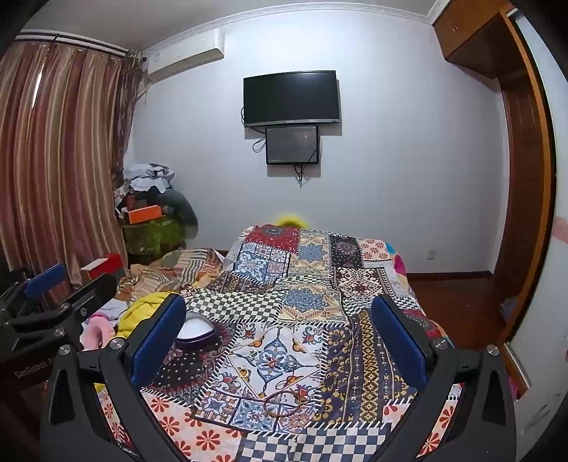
Tell me the distance from the viewpoint to the spot at column 164, row 183.
Around 1.64 metres.
Depth of the patchwork bedspread at column 355, row 277 from the viewer?
0.80 metres, roughly.
Is the spot at column 277, row 46 located more distant from the camera compared to the spot at column 444, row 285? Reply YES or NO.
NO
Camera distance of the spot at column 160, row 78?
That's 1.60 metres.
